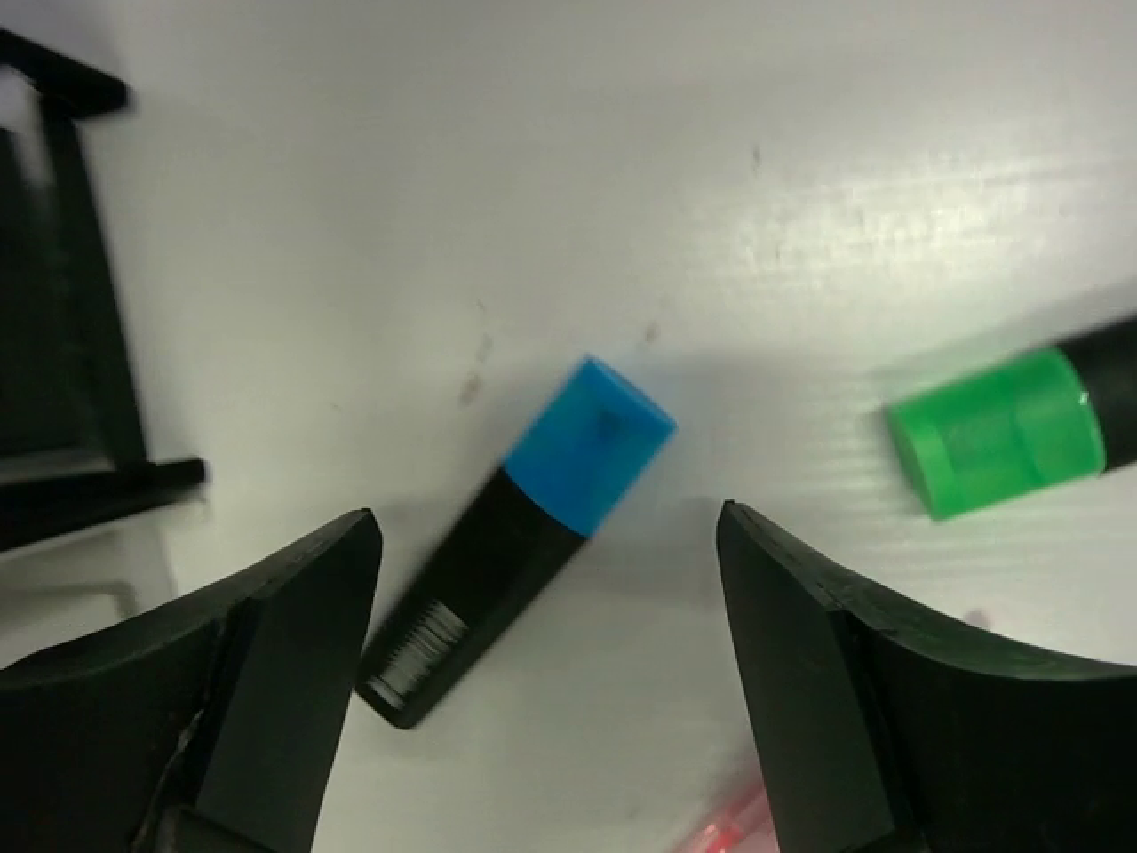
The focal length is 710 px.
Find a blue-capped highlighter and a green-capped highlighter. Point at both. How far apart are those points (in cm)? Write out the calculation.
Blue-capped highlighter: at (516, 542), depth: about 16.1 cm
Green-capped highlighter: at (1004, 432), depth: about 13.6 cm
Gap across the image: about 10.0 cm
Depth gap = 16.1 - 13.6 = 2.5 cm
Straight-line distance = sqrt(gap across the image^2 + depth gap^2) = sqrt(10.0^2 + 2.5^2) = 10.3 cm
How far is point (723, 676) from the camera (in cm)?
17.1
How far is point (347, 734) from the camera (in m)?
0.20
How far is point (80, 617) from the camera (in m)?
0.17
